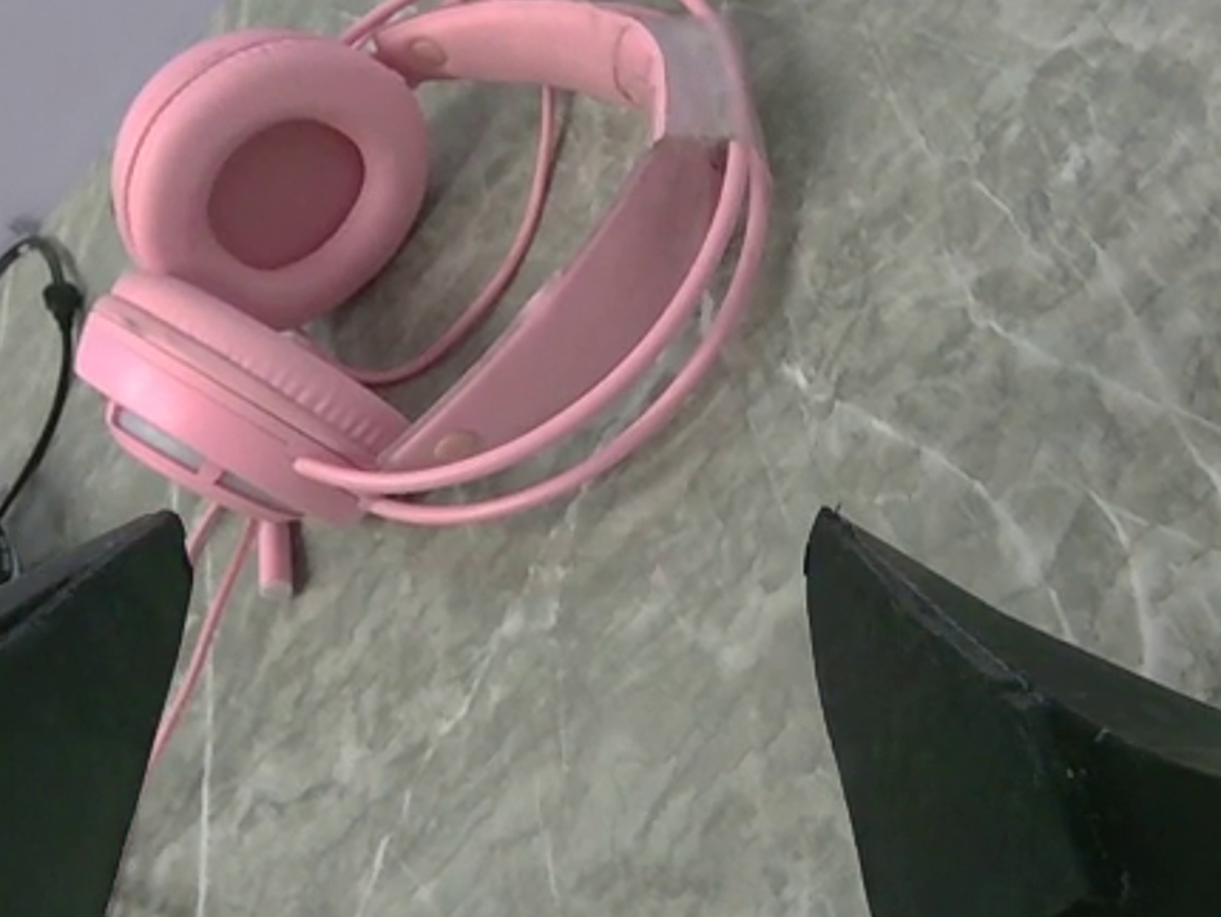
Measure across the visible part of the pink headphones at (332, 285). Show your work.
Real size ~ 19.7 cm
Edge pixels: (77, 370), (759, 145)
Size in the image = sqrt((759 - 77)**2 + (370 - 145)**2) = 718 px
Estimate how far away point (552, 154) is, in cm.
37.4
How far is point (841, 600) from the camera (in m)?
0.131
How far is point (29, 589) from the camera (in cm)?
11.5
